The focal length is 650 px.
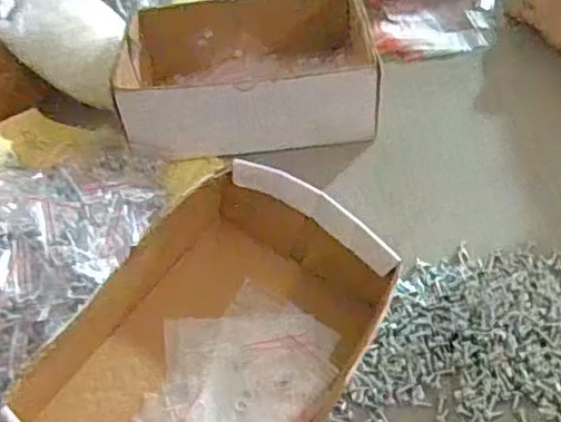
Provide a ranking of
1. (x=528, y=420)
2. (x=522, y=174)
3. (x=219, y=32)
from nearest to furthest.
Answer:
(x=528, y=420) → (x=522, y=174) → (x=219, y=32)

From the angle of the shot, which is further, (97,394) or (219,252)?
(219,252)

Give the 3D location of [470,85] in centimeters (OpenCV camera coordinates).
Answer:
(20.9, -13.9, 70.7)

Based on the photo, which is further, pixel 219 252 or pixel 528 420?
pixel 219 252

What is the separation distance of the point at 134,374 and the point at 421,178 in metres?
0.320

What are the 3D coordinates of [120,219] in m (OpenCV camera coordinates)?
(-0.128, 0.007, 0.524)

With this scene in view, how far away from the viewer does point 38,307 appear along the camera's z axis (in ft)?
1.475

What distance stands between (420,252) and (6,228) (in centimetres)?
32.4

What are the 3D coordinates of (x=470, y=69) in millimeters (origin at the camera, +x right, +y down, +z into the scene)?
(215, -160, 728)

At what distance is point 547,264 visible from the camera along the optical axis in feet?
1.686

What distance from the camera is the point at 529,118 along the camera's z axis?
0.653m

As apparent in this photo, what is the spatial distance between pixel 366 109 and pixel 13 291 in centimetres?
36.7

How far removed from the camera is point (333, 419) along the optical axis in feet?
1.450

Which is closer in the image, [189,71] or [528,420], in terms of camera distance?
[528,420]

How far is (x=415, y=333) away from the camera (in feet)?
1.562

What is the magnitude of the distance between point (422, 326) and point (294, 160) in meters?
0.258

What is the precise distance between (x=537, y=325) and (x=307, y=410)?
176 millimetres

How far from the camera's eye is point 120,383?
1.438 ft

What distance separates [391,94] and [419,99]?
31 millimetres

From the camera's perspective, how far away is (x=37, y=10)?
0.692 meters

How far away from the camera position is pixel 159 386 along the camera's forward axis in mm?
445

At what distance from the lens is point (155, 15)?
739mm

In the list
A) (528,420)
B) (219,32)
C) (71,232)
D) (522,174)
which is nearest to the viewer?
(528,420)
